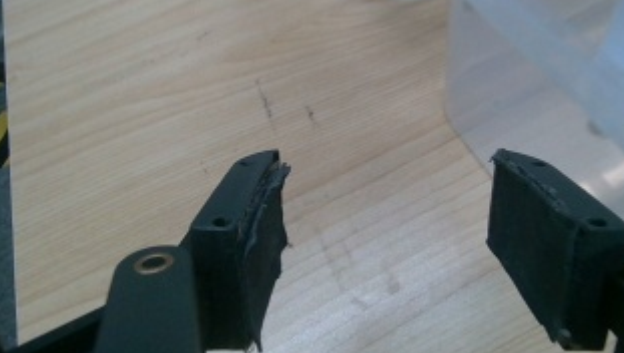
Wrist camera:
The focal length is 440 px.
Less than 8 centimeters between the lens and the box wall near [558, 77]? No
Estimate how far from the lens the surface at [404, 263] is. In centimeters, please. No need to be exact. 19 centimeters from the camera.
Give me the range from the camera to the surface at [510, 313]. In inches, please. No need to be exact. About 7 inches.
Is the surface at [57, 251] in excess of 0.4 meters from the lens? No
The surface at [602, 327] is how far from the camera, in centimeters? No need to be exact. Depth: 7 centimeters.
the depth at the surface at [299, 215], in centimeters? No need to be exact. That's 21 centimeters.
